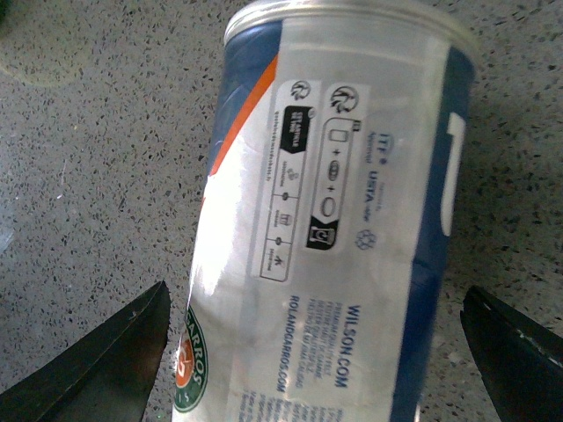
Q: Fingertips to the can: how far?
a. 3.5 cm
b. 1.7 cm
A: a.
